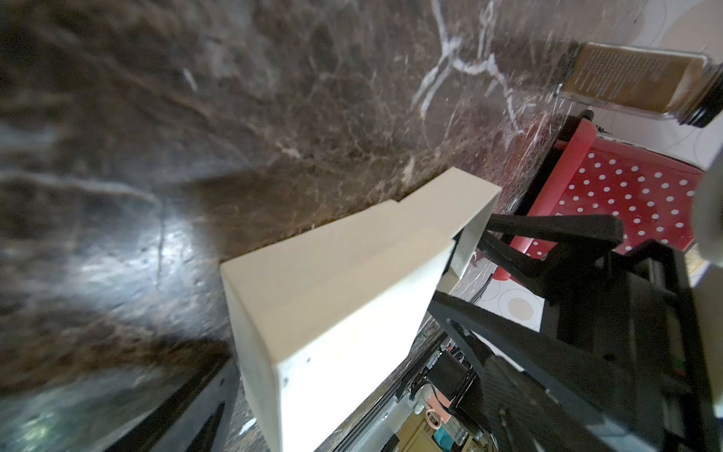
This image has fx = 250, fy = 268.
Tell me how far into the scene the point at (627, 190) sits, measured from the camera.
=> 34.1 cm
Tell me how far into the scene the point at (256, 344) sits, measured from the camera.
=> 6.6 cm
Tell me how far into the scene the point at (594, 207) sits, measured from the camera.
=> 36.5 cm
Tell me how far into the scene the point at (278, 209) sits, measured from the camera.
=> 8.1 cm
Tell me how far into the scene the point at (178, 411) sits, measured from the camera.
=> 6.8 cm
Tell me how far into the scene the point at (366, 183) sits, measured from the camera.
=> 10.7 cm
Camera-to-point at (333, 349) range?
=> 7.1 cm
